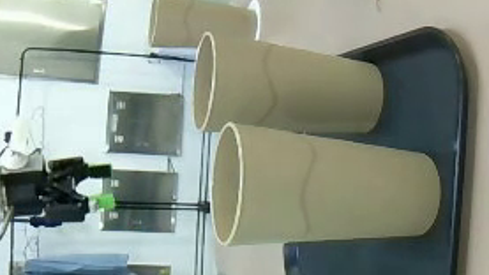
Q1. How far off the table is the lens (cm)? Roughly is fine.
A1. 27

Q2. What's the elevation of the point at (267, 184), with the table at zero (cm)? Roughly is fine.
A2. 14

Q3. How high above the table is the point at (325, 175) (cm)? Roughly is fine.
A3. 10

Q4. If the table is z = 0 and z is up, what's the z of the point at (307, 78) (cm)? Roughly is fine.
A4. 8

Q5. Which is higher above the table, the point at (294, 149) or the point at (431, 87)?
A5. point at (294, 149)

